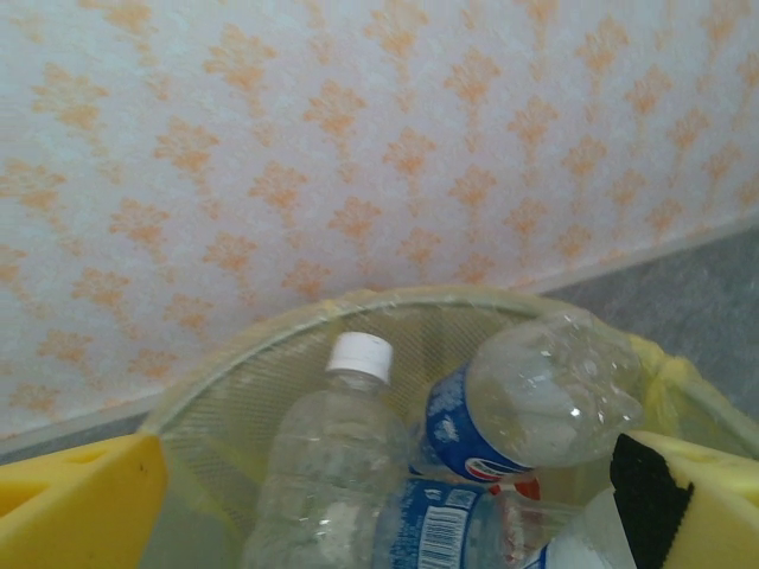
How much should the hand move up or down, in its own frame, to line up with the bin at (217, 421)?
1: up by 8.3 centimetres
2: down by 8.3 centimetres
2
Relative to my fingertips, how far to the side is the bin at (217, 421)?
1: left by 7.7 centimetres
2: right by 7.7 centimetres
1
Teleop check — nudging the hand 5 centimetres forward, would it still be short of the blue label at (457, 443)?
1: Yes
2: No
1
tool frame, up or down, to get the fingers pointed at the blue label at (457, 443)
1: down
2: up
1
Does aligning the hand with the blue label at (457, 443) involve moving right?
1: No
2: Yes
2
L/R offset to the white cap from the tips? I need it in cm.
Left by 1.1 centimetres.
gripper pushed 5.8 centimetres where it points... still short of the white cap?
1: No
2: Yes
2
